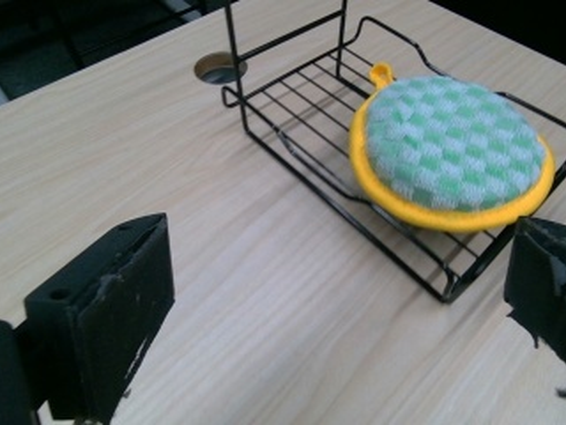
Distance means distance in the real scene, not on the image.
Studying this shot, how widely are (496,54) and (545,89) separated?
0.201 feet

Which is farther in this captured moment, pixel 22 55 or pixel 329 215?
pixel 22 55

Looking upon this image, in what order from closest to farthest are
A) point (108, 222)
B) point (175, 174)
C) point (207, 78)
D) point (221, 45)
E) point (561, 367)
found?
point (561, 367), point (108, 222), point (175, 174), point (207, 78), point (221, 45)

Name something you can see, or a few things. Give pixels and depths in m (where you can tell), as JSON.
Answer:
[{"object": "low black wire basket", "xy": [301, 98]}, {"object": "round green-and-white checkered pot holder", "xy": [455, 154], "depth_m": 0.207}]

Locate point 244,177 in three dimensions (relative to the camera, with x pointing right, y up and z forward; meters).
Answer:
(-0.028, 0.025, 0.284)

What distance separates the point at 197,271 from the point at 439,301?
0.15 m

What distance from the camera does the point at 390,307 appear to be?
22.7 cm

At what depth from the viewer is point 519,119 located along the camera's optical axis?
0.729 feet

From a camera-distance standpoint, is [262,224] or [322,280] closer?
[322,280]

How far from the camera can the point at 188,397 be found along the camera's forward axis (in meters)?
0.20

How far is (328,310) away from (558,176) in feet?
0.55

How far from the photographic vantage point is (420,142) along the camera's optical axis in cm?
21.1

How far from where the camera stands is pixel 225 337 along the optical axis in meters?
0.22

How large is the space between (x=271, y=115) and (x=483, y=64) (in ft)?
0.70

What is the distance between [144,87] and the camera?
345mm

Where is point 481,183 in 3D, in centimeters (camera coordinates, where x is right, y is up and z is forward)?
(10.6, 1.5, 19.8)

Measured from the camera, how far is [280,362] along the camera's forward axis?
211 mm

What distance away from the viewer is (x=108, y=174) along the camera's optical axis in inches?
11.40
